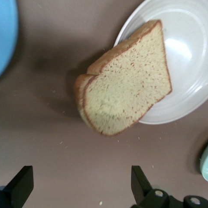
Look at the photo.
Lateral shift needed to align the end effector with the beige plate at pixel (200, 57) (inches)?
6.8 in to the right
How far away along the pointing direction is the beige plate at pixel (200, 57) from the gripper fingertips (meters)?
0.102 m
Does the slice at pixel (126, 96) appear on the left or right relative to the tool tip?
Right
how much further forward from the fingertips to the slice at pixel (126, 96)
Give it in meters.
0.061 m
